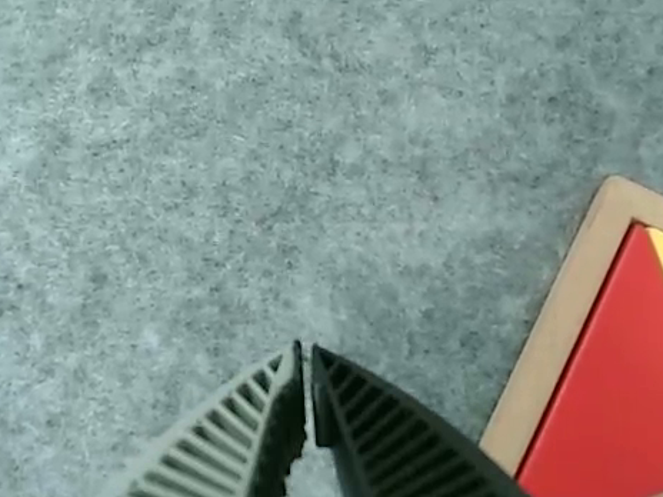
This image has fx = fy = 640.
Taking depth into account, pixel (9, 16) and pixel (365, 26) are 109 mm apart.
The camera sees pixel (630, 429) at a depth of 161 mm.
With pixel (346, 427) set to zero depth, pixel (413, 172) sits at 88 mm.
The depth of pixel (9, 16) is 208 mm.
Seen from the camera, pixel (365, 26) lies at a depth of 203 mm.
Measured from the camera, pixel (436, 479) is 88 mm away.
Pixel (443, 126) sits 194 mm from the camera.
